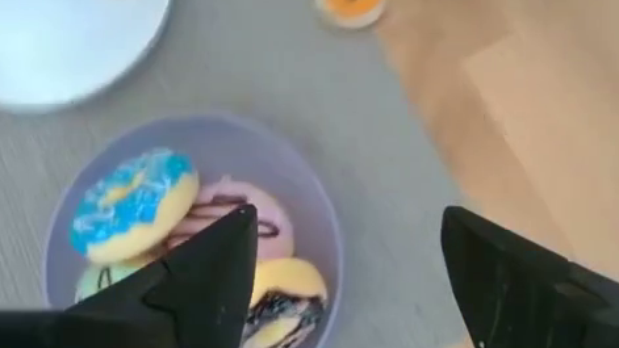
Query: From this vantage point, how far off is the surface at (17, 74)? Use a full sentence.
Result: The camera is separated from the surface at (17, 74) by 33.0 cm.
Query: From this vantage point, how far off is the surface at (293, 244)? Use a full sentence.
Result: The camera is separated from the surface at (293, 244) by 28.6 cm.
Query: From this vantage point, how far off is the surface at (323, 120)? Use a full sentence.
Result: The camera is separated from the surface at (323, 120) by 31.4 cm.
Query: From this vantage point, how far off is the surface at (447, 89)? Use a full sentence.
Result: The camera is separated from the surface at (447, 89) by 31.0 cm.
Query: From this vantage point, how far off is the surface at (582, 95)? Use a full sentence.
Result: The camera is separated from the surface at (582, 95) by 30.2 cm.
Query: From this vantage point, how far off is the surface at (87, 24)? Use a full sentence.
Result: The camera is separated from the surface at (87, 24) by 33.2 cm.
